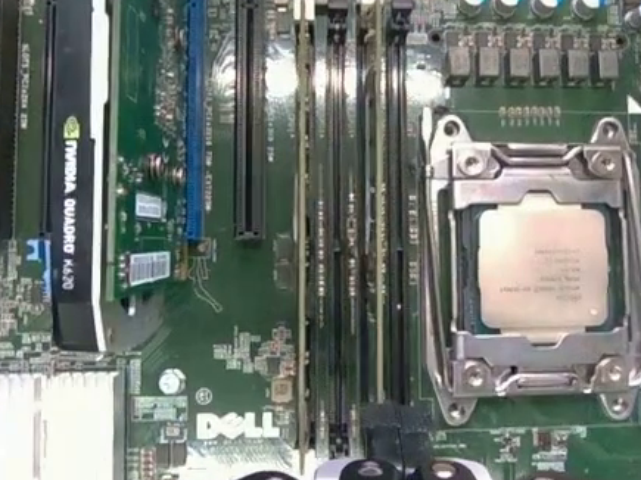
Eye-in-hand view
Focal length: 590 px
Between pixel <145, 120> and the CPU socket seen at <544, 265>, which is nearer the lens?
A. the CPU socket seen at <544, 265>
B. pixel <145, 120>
B
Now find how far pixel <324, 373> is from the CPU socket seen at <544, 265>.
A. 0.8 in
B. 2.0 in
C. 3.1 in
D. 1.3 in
C
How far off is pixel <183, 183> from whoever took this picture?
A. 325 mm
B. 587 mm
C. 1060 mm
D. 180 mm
D
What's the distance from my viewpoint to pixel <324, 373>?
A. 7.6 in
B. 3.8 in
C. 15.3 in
A
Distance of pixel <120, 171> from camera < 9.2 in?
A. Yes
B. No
A
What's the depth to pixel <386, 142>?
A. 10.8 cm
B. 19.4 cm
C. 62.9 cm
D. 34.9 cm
B
